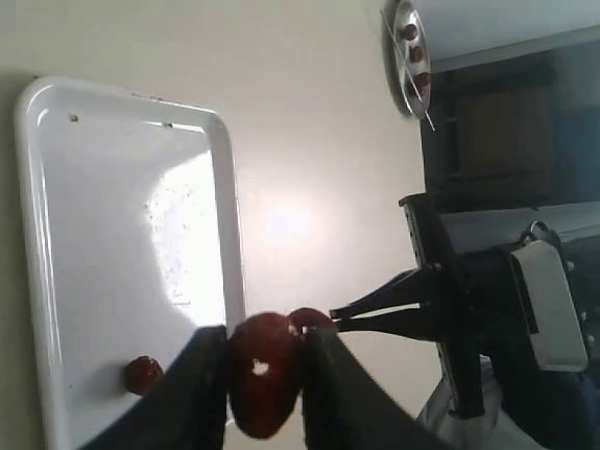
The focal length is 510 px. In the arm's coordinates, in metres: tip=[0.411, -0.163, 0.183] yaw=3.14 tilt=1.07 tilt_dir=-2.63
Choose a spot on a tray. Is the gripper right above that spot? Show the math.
Tray: at (130, 214)
Where the gripper would land: left of the image
Gap right in the image ≈ 0.141 m
Gap up in the image ≈ 0.059 m
Image right, in the arm's axes = (cos(yaw), sin(yaw)) = (cos(3.14), sin(3.14)) = (-1.000, 0.002)
Image up, in the arm's axes = (-sin(yaw), cos(yaw)) = (-0.002, -1.000)
Move = gap right × image right + gap up × image up = 0.141 × (-1.000, 0.002) + 0.059 × (-0.002, -1.000) = (-0.141, -0.059) m
Goal = tip + move = (0.411, -0.163) + (-0.141, -0.059) = (0.270, -0.222) m
Length of the move = √((-0.141)² + (-0.059)²) = 0.153 m
Lined up (within 0.02 m)? 0.153 ≥ 0.02, so no
